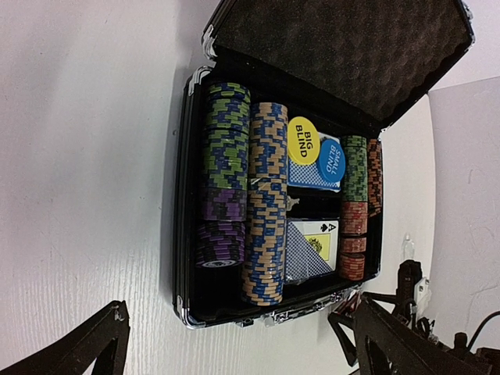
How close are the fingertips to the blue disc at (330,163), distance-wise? 227 mm
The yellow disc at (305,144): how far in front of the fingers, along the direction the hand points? 191 mm
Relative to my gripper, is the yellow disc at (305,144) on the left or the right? right
